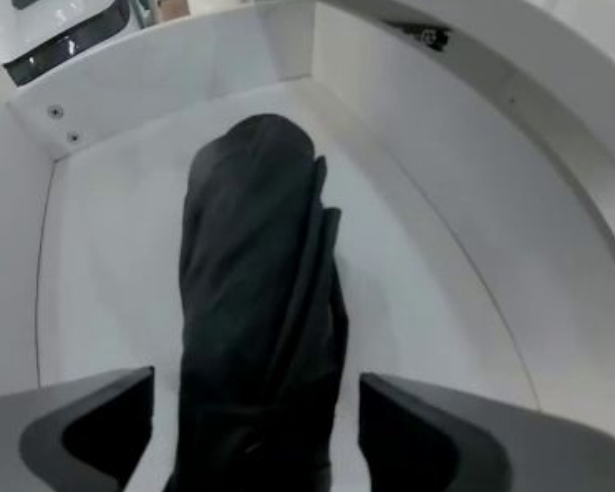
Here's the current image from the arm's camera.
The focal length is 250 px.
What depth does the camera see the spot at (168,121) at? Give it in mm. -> 187 mm
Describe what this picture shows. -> A rolled or folded bundle of dark cloth lies on a white surface with raised white sides, with two gripper fingers at the bottom of the view.
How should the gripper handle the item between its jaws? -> Grip it firmly around the middle and lift it slowly so the folds don't come undone.
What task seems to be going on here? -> The gripper seems to be picking up or putting down a rolled bundle of dark fabric.
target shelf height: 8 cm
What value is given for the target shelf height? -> The target shelf height is 8 cm.
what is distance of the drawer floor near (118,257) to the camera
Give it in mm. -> 132 mm
